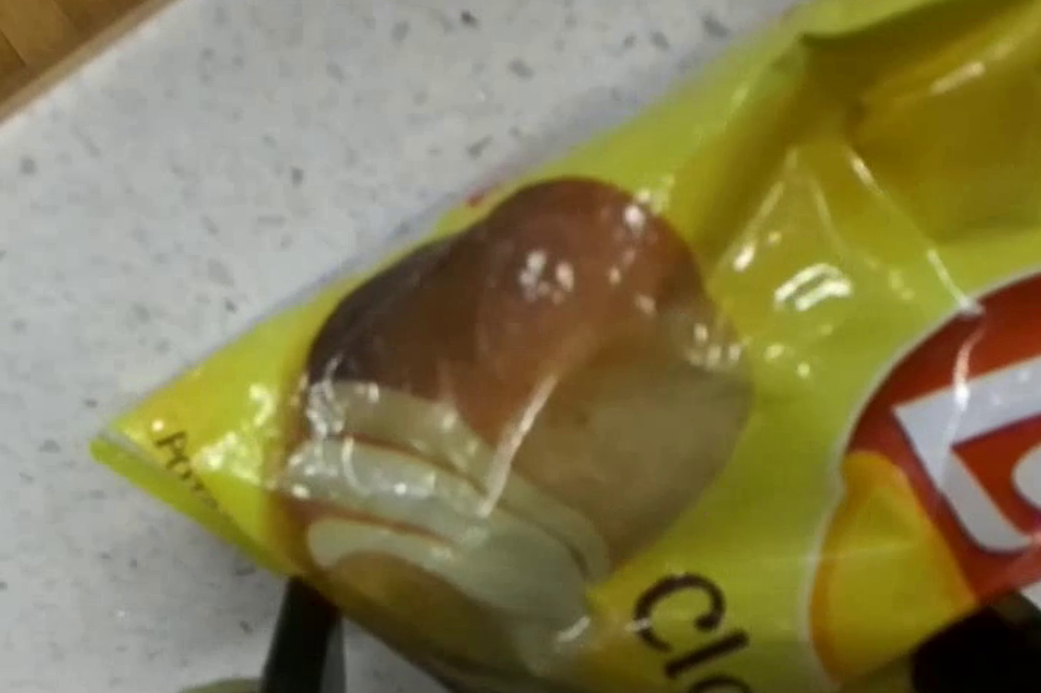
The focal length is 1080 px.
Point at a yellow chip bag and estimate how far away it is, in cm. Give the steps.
Location: (909, 320)
Opposite edges: (663, 102), (967, 611)
Size in the image = sqrt((967 - 663)^2 + (611 - 102)^2) = 593 px
Actual size ≈ 5.6 cm
Depth = focal length * actual size / size in the image = 1080 * 5.6 / 593 = 10.2 cm
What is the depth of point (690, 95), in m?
0.10
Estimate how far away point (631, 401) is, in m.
0.11
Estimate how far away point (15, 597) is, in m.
0.17
